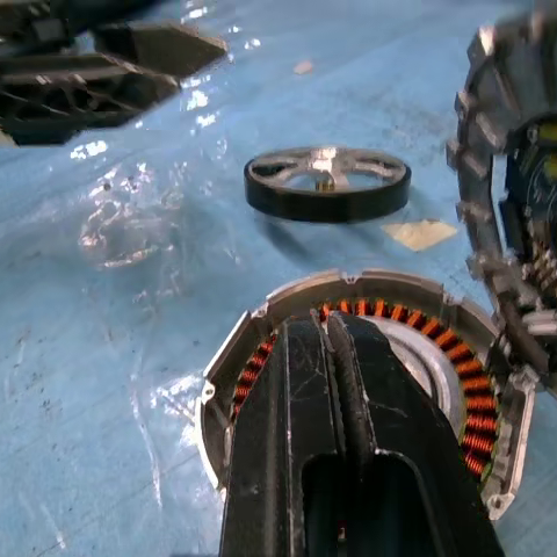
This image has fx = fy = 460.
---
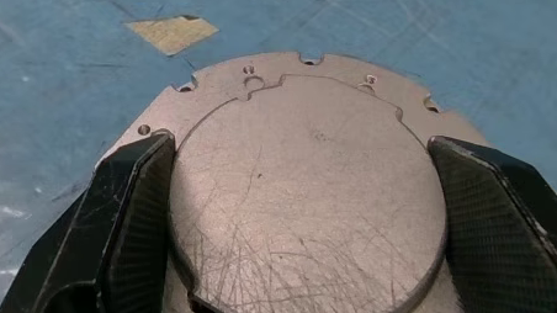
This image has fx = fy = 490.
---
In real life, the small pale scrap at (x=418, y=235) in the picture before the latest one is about 0.029 meters long.
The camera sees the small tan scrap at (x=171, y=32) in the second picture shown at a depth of 0.191 meters.
